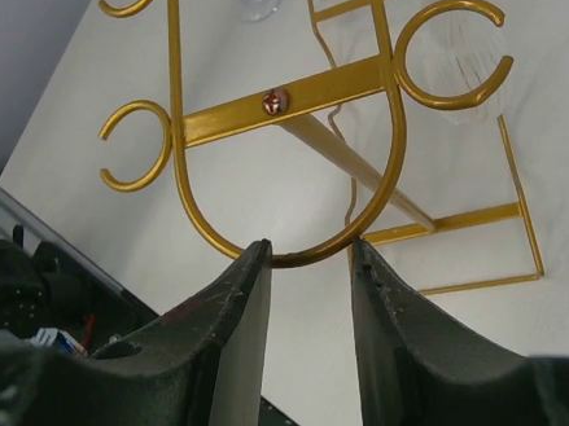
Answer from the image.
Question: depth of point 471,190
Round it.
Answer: 45 cm

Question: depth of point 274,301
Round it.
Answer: 52 cm

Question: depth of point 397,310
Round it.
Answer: 9 cm

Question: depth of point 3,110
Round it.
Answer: 78 cm

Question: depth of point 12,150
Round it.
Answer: 82 cm

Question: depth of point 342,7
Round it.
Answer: 54 cm

